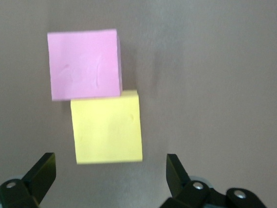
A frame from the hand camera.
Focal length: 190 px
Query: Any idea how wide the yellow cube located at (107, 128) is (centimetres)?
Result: 6.2 cm
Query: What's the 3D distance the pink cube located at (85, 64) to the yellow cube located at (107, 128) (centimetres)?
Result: 6.1 cm
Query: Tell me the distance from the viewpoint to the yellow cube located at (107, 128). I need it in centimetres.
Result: 17.4 cm
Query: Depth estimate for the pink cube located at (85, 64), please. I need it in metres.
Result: 0.168 m
